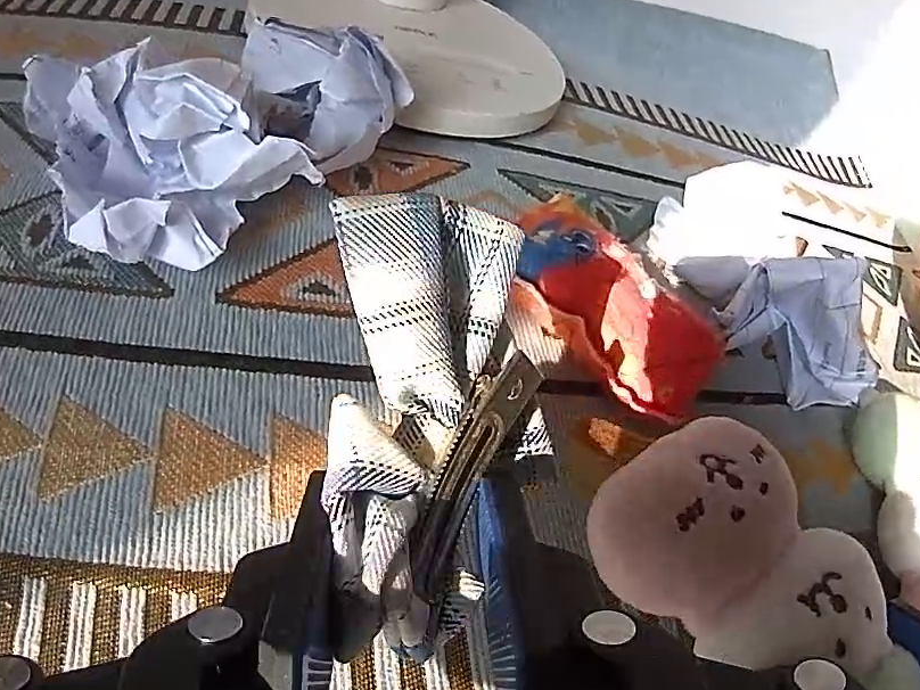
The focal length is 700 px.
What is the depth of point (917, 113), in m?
0.491
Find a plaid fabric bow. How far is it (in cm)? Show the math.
Location: (430, 269)
Endpoints: (411, 656), (428, 196)
Size in the image = sqrt((428 - 411)**2 + (656 - 196)**2) = 460 px
True size ~ 7.9 cm
Depth = focal length * true size / size in the image = 700 * 7.9 / 460 = 12.0 cm
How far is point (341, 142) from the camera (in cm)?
22.0
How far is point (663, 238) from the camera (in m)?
0.250
